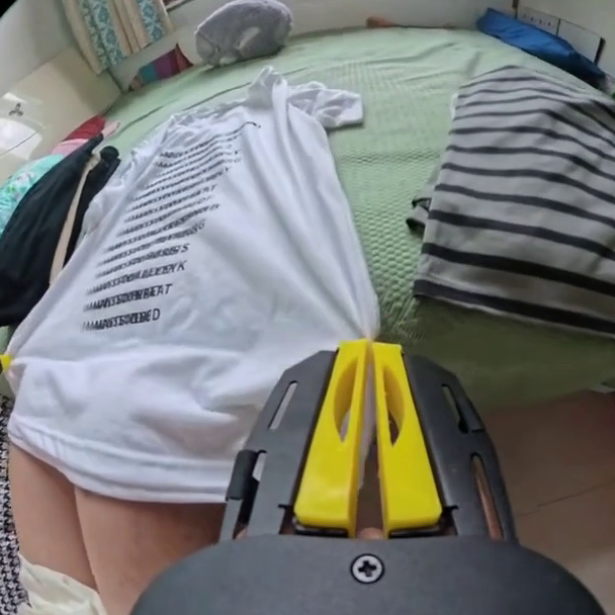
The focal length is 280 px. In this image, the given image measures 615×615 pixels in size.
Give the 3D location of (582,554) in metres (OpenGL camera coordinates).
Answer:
(0.612, -0.569, -0.254)

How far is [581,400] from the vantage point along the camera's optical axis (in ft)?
1.482

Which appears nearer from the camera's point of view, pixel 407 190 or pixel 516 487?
pixel 407 190

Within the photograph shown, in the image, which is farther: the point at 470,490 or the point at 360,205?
the point at 360,205

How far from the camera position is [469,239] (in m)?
0.199

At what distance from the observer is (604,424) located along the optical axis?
391 mm

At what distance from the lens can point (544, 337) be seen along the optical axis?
0.573 feet

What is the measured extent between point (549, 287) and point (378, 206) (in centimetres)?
16.7

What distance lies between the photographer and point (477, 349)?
195mm

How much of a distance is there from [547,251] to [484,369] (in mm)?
114

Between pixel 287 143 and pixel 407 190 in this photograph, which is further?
pixel 287 143

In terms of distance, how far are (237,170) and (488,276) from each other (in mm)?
304

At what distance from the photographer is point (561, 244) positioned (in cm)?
16.4

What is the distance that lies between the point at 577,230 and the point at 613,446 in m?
0.699

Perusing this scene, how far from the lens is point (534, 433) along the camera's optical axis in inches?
18.32

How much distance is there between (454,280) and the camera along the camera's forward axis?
0.197m

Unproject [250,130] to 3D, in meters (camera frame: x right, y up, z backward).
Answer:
(-0.096, 0.262, -0.386)

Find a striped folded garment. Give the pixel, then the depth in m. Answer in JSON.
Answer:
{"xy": [547, 196], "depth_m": 0.177}
